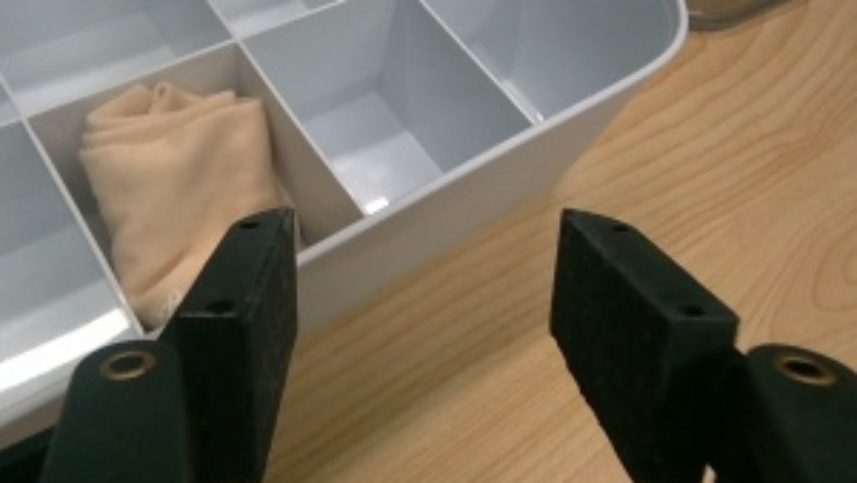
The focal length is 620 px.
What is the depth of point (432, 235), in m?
0.188
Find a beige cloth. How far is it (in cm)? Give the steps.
Pixel: (178, 147)
Edge pixels: (105, 218), (272, 168)
Size in pixels = sqrt((272 - 105)^2 + (218 - 168)^2) = 174 px
Real size ≈ 4.9 cm
Distance = focal length * real size / size in pixels = 620 * 4.9 / 174 = 17.5 cm
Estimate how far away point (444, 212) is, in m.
0.167
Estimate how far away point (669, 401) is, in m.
0.072
